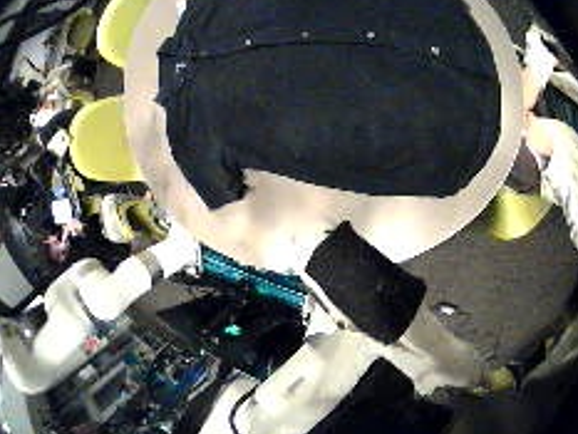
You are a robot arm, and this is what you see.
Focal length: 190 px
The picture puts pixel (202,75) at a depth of 27.0 cm.
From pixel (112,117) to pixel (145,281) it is 88.2 cm.
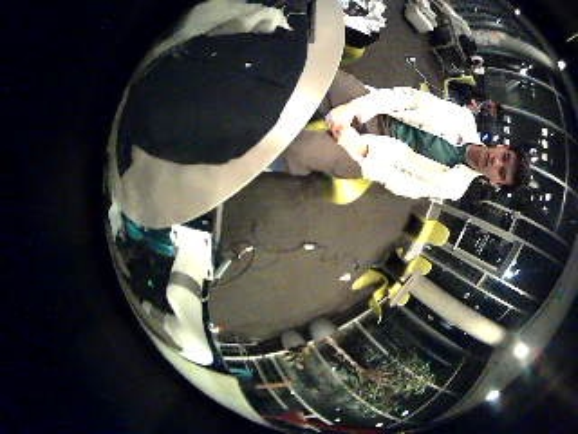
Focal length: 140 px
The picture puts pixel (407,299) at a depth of 233.5 cm.
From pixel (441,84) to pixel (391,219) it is 288.5 cm.
